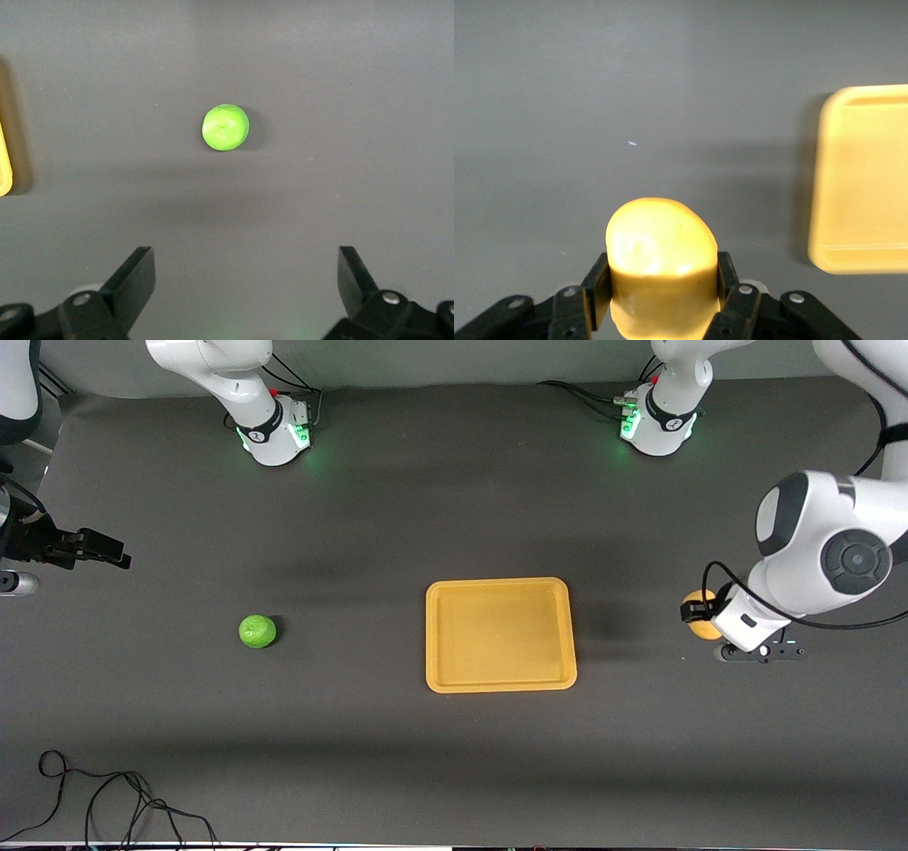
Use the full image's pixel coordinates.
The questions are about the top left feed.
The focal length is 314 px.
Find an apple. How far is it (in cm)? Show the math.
Position in the image: (226, 126)
Edges: (202, 128), (249, 128)
Span in pixels = 249 - 202 = 47 px
Physical span ≈ 7.6 cm
Depth = focal length * physical span / span in pixels = 314 * 7.6 / 47 = 50.8 cm
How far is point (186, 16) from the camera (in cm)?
51.6
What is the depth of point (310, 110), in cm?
54.8
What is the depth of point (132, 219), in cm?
60.7
